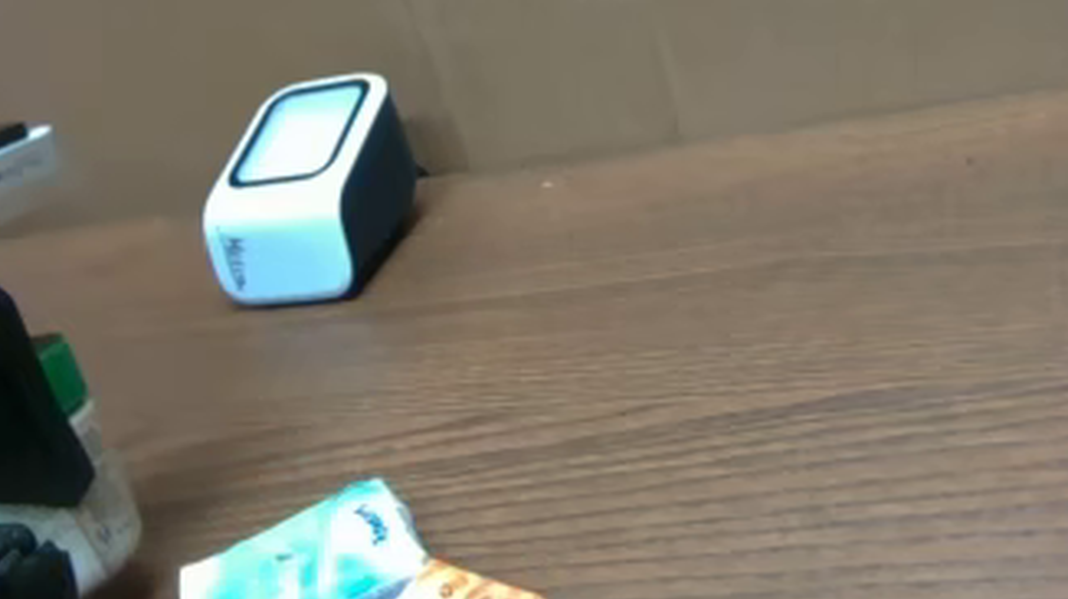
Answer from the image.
Question: So how far is the scanner at (303, 191) from the bottle at (103, 531)? (in metres) No need to be exact.
Answer: 0.24

Question: In the real world, how wide is the scanner? (in metres) No need to be exact.
Answer: 0.12

